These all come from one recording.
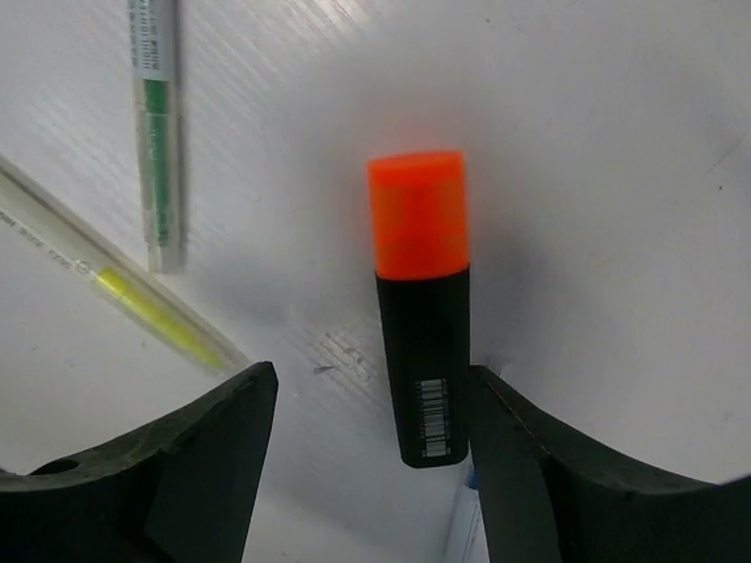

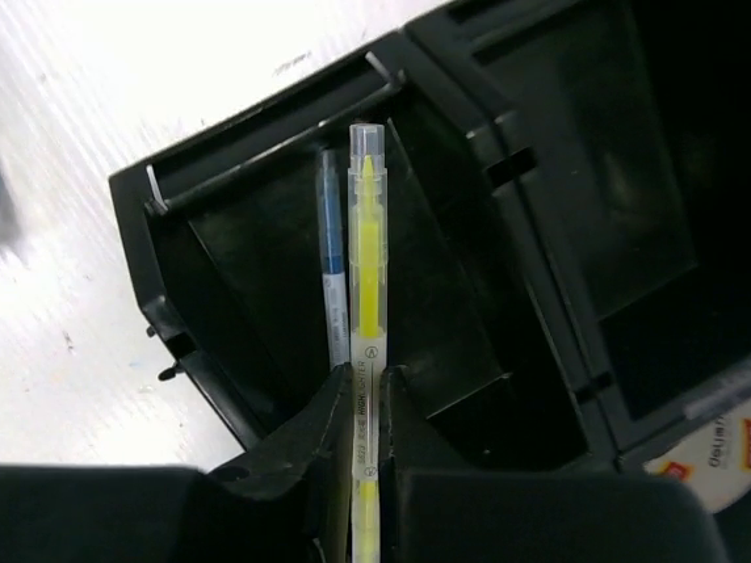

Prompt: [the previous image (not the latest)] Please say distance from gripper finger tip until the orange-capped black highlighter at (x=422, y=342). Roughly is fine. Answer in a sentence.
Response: The straight-line distance between the gripper tips and the orange-capped black highlighter at (x=422, y=342) is 2 cm.

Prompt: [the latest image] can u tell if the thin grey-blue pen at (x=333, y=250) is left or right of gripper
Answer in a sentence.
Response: Aligning the TCP with the thin grey-blue pen at (x=333, y=250) requires a shift to the left.

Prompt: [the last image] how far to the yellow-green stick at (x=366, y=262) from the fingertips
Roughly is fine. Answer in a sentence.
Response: The separation between the fingertips and the yellow-green stick at (x=366, y=262) measures 3 cm.

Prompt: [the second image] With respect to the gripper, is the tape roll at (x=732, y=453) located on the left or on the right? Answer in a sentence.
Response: Relative to the gripper, the tape roll at (x=732, y=453) is on the right.

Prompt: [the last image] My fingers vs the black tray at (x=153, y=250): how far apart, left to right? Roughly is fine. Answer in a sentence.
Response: Lining my fingers up with the black tray at (x=153, y=250) takes a sideways move of 7 cm to the left.

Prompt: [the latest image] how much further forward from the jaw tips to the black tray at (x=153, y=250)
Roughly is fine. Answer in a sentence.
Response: Along the tool axis, the black tray at (x=153, y=250) sits beyond the tool tip by 4 cm.

